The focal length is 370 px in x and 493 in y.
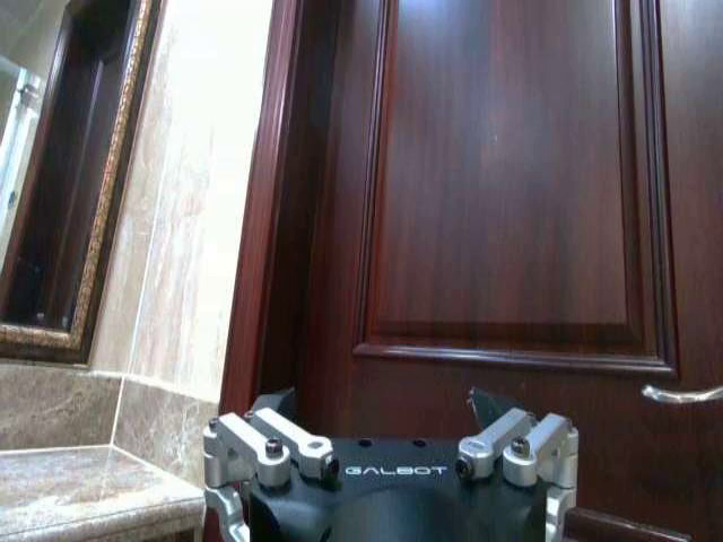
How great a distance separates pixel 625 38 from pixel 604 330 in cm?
28.4

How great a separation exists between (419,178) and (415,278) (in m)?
0.125

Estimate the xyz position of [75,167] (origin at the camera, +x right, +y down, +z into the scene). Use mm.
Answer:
(-1172, -334, 1477)

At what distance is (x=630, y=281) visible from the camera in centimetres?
41.1

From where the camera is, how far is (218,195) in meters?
0.772

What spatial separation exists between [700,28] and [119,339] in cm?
105.8

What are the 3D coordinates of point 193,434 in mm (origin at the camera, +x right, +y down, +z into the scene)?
(-293, 202, 626)

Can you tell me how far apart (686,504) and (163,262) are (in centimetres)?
92.2

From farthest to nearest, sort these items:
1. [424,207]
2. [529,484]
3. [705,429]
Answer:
[424,207]
[705,429]
[529,484]

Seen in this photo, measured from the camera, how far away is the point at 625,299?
41.1 cm

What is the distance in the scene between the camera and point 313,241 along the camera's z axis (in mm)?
690

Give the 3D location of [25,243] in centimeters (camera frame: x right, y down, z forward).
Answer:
(-129.8, -9.8, 139.7)

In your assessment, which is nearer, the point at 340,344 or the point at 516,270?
the point at 516,270

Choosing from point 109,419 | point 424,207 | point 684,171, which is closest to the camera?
point 684,171

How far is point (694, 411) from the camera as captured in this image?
1.181 ft

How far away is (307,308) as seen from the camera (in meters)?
0.668

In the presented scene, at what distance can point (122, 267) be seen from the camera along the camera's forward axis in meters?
0.814

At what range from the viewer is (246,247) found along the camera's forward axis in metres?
0.627

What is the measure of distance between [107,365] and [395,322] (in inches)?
25.44

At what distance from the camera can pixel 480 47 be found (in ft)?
1.908

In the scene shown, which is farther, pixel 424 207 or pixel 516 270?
pixel 424 207

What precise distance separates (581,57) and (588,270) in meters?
0.225

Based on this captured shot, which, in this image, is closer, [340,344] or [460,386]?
[460,386]
